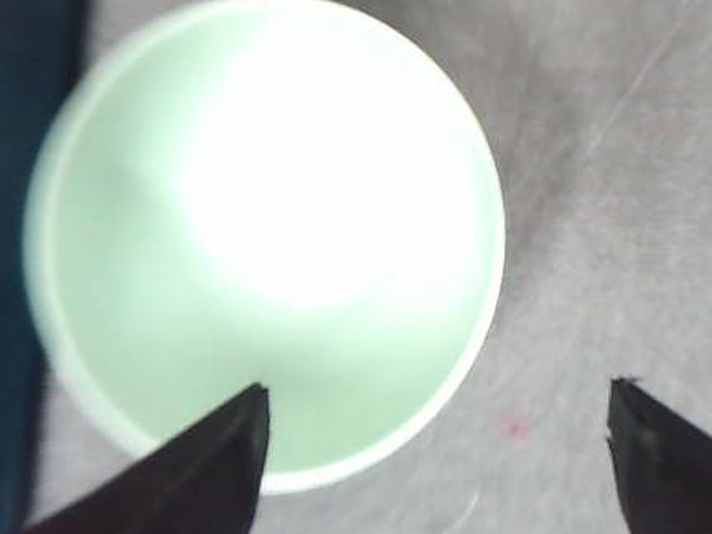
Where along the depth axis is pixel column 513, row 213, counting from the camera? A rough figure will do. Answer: 25 centimetres
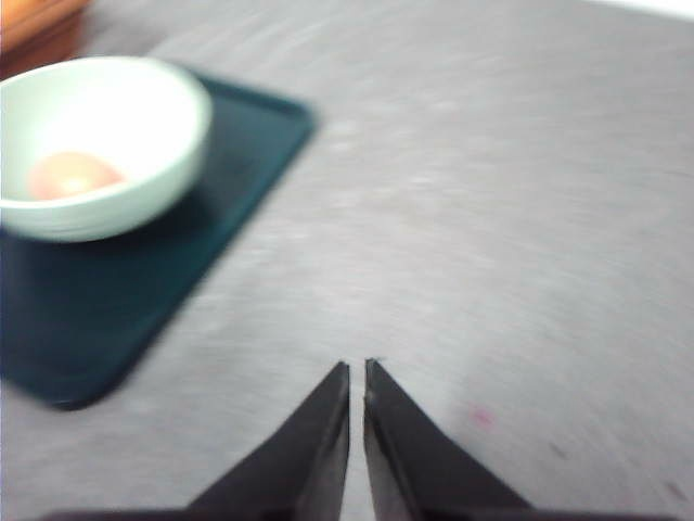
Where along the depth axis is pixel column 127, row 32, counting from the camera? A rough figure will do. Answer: 47 centimetres
